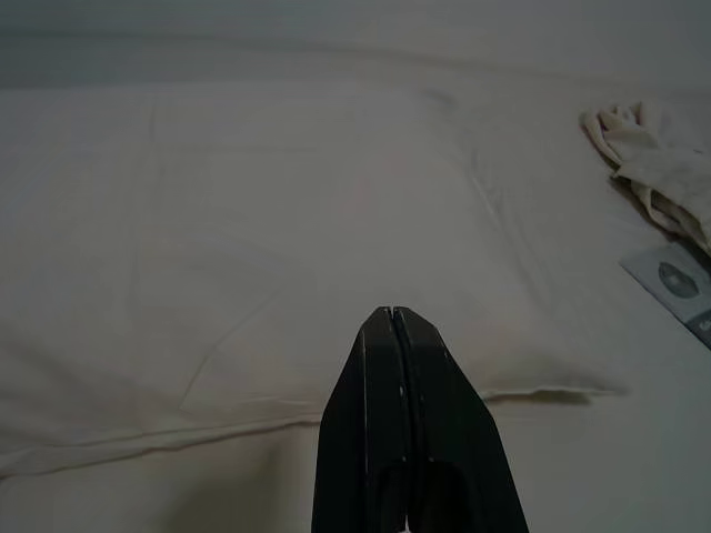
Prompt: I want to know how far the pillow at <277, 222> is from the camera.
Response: 331 mm from the camera.

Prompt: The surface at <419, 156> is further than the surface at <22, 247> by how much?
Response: By about 102 mm.

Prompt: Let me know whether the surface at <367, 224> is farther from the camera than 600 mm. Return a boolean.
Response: False

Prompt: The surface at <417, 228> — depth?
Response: The depth is 346 mm.

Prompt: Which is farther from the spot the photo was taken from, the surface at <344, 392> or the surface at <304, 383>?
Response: The surface at <304, 383>.

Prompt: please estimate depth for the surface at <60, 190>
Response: I'd say 332 mm.

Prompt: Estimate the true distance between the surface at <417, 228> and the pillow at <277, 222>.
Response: 105 mm

